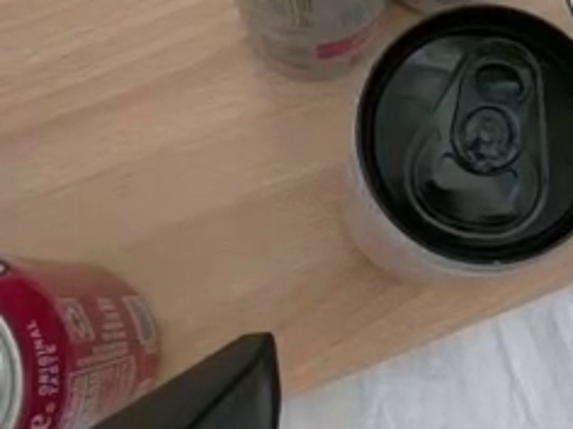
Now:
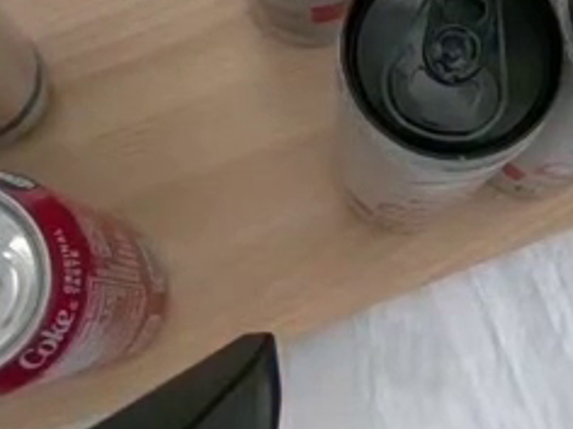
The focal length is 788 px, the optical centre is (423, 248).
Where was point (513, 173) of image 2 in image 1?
hidden
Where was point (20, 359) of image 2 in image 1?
out of view
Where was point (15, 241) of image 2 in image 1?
out of view
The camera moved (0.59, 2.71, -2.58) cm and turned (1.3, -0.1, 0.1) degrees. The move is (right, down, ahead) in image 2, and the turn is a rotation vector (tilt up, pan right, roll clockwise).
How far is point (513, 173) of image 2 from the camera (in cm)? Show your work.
In image 1: hidden, so can't triangulate
Estimated depth ≈ 30.2 cm
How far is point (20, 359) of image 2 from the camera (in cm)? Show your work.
In image 1: out of view, so can't triangulate
Estimated depth ≈ 20.4 cm
